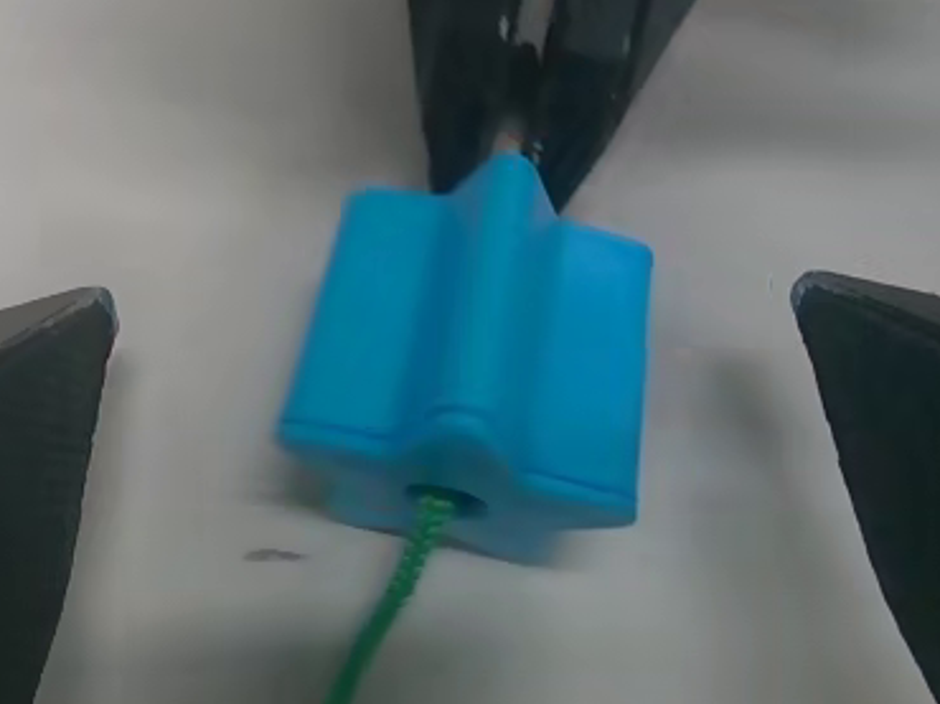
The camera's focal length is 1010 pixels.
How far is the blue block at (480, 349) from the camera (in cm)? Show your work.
Real span: about 3.2 cm
Edge pixels: (314, 311), (643, 387)
Span in pixels = sqrt((643 - 314)^2 + (387 - 311)^2) = 338 px
Depth = focal length * real span / span in pixels = 1010 * 3.2 / 338 = 9.6 cm
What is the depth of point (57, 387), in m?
0.08
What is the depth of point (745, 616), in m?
0.10
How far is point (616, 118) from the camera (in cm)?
11.2
